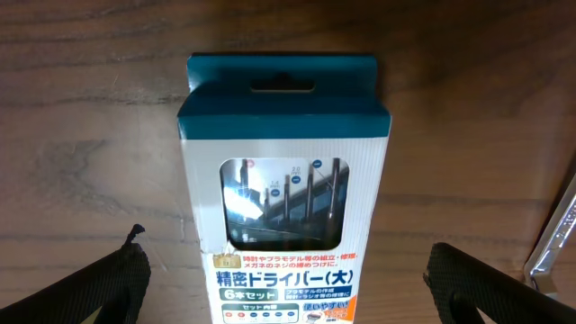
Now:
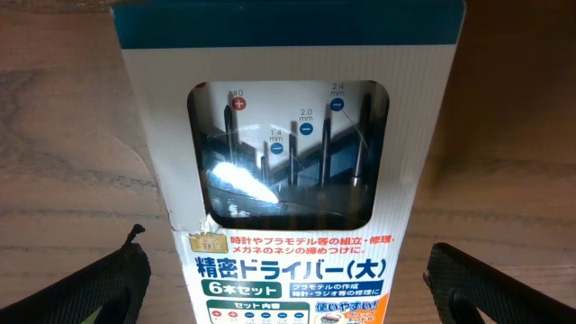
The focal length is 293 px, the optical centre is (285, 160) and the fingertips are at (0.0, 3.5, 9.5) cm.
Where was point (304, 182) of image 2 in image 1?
[294, 216]
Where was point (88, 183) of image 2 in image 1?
[131, 216]
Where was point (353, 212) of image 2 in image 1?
[328, 237]
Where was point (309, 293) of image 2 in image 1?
[298, 296]
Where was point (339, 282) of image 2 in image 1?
[320, 287]
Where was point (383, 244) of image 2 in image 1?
[350, 259]
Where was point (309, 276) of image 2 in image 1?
[298, 284]
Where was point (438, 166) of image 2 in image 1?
[388, 202]
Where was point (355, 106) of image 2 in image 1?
[329, 165]
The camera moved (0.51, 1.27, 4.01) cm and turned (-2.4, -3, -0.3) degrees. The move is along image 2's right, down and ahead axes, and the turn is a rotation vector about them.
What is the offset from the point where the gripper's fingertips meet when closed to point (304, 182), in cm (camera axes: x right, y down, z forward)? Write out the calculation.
Same point in image 1: (294, 216)
Lens distortion: small
With the camera's turn undone = (294, 216) rotated by (2.4, 3, 0.3) degrees = (309, 204)
Shift in y = 204 - 182 = 22 px
Pixels from centre = 204 - 160 = 44 px
Depth = (focal length · move down - pixels from centre · move ahead) / shift = (293 · 1.27 - 44 · 4.01) / 22 = (372.11 - 176.44) / 22 = 195.67 / 22 = 8.9 cm
Right of the camera = (x - centre x) · depth / focal length = (304 - 285) · 8.9 / 293 = 0.6 cm
Down from the camera = (y - centre y) · depth / focal length = (182 - 160) · 8.9 / 293 = 0.7 cm
Offset = (right, down, depth) - fingertips = (0.6, 0.7, 8.9) - (0.0, 3.5, 9.5) = (0.6, -2.8, -0.6) cm
Would the fingertips close on that exact spot? no
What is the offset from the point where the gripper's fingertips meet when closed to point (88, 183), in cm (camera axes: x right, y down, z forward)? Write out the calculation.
Same point in image 1: (131, 216)
Lens distortion: small
With the camera's turn undone = (131, 216) rotated by (2.4, 3, 0.3) degrees = (151, 201)
Shift in x = 151 - 88 = 63 px
Pixels from centre = 151 - 285 = -134 px
Depth = (focal length · move right - pixels from centre · move ahead) / shift = (293 · 0.51 - (-134) · 4.01) / 63 = (149.43 - (-537.34)) / 63 = 686.77 / 63 = 10.9 cm
Right of the camera = (x - centre x) · depth / focal length = (88 - 285) · 10.9 / 293 = -7.3 cm
Down from the camera = (y - centre y) · depth / focal length = (183 - 160) · 10.9 / 293 = 0.9 cm
Offset = (right, down, depth) - fingertips = (-7.3, 0.9, 10.9) - (0.0, 3.5, 9.5) = (-7.3, -2.6, 1.4) cm
Would the fingertips close on that exact spot? no
